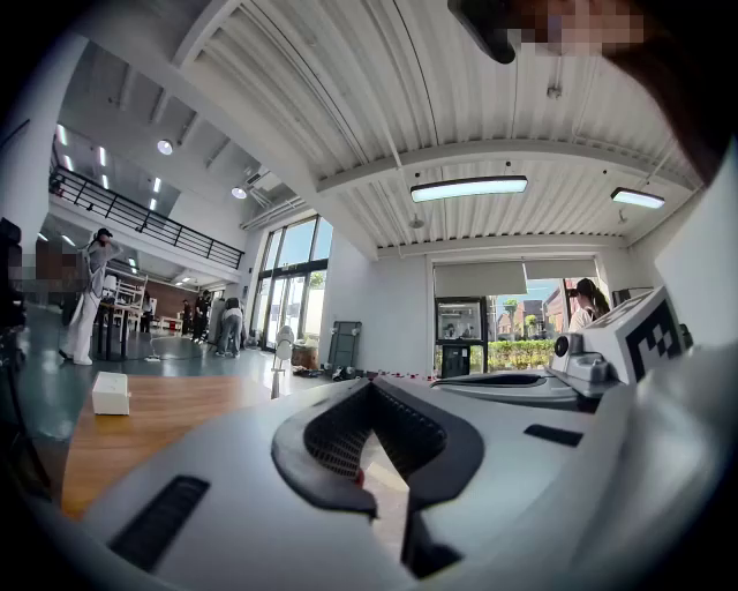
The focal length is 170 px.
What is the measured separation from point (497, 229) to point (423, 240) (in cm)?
133.8

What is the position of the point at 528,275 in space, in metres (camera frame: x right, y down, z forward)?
(2.985, -0.328, 2.579)

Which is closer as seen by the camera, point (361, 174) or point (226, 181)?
point (361, 174)

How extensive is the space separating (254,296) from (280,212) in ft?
10.001

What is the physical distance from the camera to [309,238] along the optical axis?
16.794 ft

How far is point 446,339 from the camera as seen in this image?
2.939 m

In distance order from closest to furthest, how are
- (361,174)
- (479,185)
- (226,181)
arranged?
(479,185) < (361,174) < (226,181)

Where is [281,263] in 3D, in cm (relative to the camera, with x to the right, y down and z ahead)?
(-286.9, -95.6, 533.1)

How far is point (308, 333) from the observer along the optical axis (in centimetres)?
428.9

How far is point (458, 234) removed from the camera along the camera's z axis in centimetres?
282.3

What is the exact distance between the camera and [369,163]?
1615 millimetres

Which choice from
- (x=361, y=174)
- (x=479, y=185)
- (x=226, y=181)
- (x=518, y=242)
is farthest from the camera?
(x=226, y=181)

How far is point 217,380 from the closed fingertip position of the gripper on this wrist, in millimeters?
1359

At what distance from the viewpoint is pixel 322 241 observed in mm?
4834

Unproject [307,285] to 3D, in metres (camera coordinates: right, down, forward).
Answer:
(-1.713, -0.197, 4.654)

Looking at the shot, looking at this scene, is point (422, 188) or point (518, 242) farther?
point (518, 242)

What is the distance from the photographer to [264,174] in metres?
4.098

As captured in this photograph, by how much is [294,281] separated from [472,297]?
4605 mm

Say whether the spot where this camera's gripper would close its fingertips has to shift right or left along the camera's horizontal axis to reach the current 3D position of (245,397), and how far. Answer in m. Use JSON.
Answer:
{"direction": "left", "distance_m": 0.691}

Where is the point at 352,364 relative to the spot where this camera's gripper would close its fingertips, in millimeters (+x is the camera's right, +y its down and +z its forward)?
(-332, 1311, 3060)

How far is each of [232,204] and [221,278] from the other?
285.1cm

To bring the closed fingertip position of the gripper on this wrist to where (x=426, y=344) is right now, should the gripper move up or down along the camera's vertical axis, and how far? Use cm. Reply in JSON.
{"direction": "down", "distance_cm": 85.0}

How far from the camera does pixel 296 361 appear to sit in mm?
3652

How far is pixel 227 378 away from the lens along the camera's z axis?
3.126ft

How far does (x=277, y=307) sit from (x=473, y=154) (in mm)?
5600

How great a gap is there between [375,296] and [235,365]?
125.23 inches

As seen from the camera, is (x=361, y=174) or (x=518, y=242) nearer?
(x=361, y=174)
